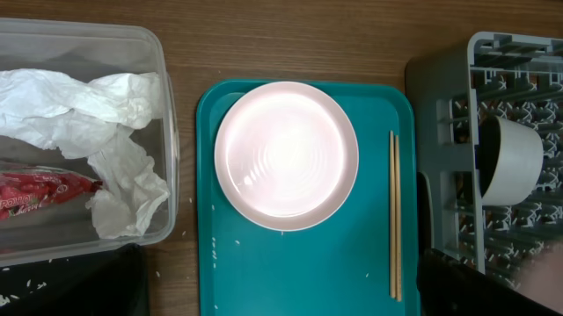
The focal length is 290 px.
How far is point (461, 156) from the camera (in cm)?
35.2
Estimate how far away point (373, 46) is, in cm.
42.3
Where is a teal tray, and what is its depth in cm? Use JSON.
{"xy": [311, 271], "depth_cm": 38.3}
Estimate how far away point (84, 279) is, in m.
0.068
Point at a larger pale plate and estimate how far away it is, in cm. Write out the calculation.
Position in the image: (286, 144)
Edges: (286, 82), (286, 230)
Apparent span = 230 - 82 = 148 px
Physical span ≈ 18.8 cm
Depth = focal length · physical span / apparent span = 290 · 18.8 / 148 = 36.8 cm
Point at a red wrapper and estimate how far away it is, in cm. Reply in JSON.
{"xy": [36, 187], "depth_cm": 24.2}
